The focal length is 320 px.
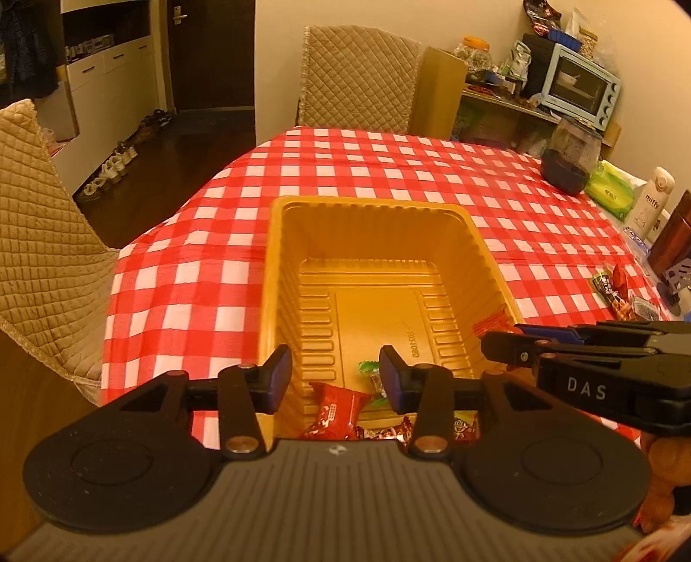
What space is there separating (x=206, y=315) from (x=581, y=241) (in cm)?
59.2

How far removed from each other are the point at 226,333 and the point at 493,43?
1.57 m

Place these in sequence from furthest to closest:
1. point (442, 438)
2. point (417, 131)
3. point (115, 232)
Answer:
point (115, 232) > point (417, 131) > point (442, 438)

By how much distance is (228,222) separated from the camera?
386 mm

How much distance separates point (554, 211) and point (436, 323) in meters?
0.41

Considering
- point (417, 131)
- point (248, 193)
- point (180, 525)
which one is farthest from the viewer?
point (417, 131)

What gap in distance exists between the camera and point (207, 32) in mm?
2109

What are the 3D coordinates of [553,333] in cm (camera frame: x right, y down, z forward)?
(13.9, 3.9, 16.9)

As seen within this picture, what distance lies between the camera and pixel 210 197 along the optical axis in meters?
0.43

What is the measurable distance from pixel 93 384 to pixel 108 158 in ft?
6.50

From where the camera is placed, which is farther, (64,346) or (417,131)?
(417,131)

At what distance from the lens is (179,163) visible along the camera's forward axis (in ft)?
6.42

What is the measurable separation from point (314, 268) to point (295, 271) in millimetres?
29

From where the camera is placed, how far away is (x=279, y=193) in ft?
1.46

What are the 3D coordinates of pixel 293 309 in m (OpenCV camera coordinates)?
(-0.038, 0.032, 0.282)

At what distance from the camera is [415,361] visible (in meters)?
0.28

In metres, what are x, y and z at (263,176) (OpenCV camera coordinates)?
(-0.113, -0.149, 0.474)

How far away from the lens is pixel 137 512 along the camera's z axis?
0.04 meters

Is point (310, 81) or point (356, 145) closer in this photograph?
point (356, 145)

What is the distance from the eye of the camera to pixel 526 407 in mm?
75

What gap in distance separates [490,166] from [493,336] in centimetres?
53.9

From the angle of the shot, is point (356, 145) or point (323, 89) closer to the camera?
point (356, 145)

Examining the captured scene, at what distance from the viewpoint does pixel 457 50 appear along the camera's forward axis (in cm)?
102.2
